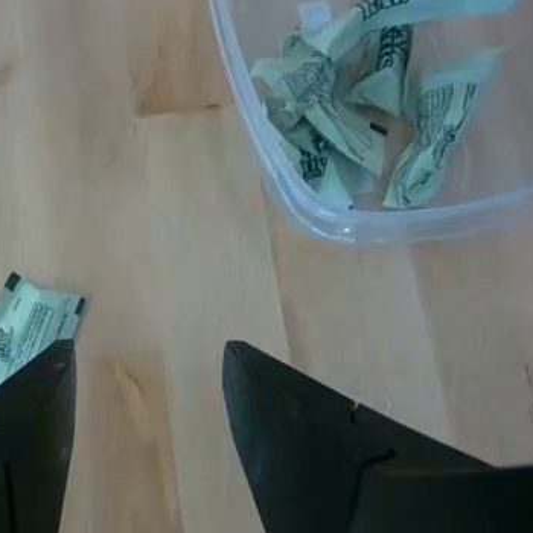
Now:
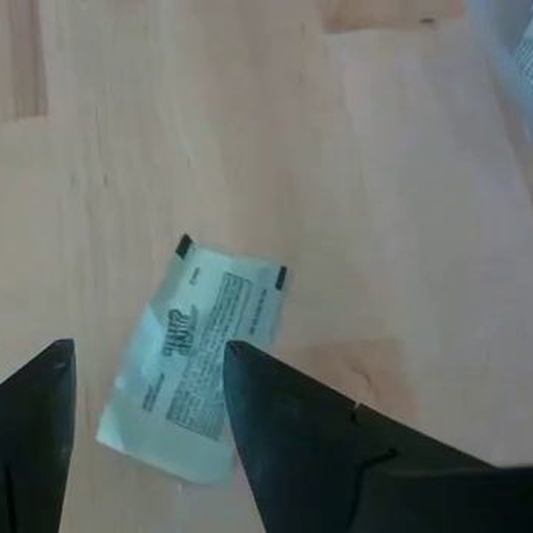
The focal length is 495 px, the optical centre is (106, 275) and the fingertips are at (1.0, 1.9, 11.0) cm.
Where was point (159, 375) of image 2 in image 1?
out of view
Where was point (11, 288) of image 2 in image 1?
out of view
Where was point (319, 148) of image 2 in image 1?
[121, 207]
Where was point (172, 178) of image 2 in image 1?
[12, 230]
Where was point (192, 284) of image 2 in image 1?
[14, 310]
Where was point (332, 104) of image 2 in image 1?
[136, 172]
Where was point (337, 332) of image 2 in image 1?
[118, 347]
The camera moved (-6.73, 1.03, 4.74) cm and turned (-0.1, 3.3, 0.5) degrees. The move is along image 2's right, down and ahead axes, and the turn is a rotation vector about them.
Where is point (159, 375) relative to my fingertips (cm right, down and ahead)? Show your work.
In image 1: out of view, so can't triangulate
Depth by eye ≈ 13.1 cm
Right of the camera = (x − centre x) × depth / focal length = (159 − 106) × 13.1 / 495 = 1.4 cm
Down from the camera = (y − centre y) × depth / focal length = (375 − 275) × 13.1 / 495 = 2.6 cm
Offset = (right, down, depth) − fingertips = (1.4, 2.6, 13.1) − (1.0, 1.9, 11.0) = (0.4, 0.7, 2.1) cm
Is that point where the fingertips would close? no
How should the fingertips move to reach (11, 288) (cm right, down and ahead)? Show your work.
In image 1: out of view, so can't triangulate
Depth by eye ≈ 14.2 cm
Right of the camera = (x − centre x) × depth / focal length = (11 − 106) × 14.2 / 495 = -2.7 cm
Down from the camera = (y − centre y) × depth / focal length = (288 − 275) × 14.2 / 495 = 0.4 cm
Offset = (right, down, depth) − fingertips = (-2.7, 0.4, 14.2) − (1.0, 1.9, 11.0) = (-3.7, -1.5, 3.2) cm
Is that point where the fingertips would close? no
